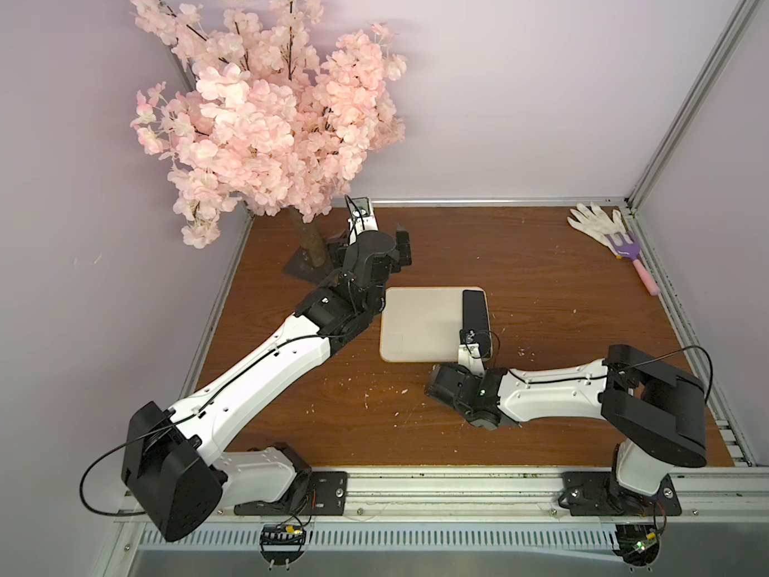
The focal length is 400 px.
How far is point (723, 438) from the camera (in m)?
0.818
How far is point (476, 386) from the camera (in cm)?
68.8
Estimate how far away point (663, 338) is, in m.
0.955
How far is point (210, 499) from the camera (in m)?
0.440
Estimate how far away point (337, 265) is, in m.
0.720
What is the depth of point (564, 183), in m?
1.262
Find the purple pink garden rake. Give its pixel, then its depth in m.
(630, 248), 1.111 m
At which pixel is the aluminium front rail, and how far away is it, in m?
(377, 493), 0.767 m
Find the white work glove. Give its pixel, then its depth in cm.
(592, 223), 117.9 cm
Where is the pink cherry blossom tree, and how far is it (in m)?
(266, 105), 0.558 m
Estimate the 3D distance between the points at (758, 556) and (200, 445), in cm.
91.8
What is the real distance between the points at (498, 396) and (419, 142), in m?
0.908
